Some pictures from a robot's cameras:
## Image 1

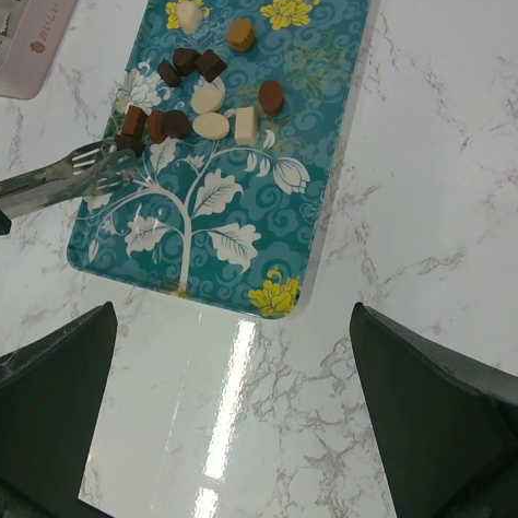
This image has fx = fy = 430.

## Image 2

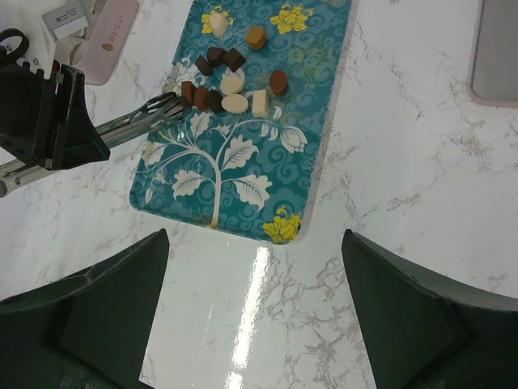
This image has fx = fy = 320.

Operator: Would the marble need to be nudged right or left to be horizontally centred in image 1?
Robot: left
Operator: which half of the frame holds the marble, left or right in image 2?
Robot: right
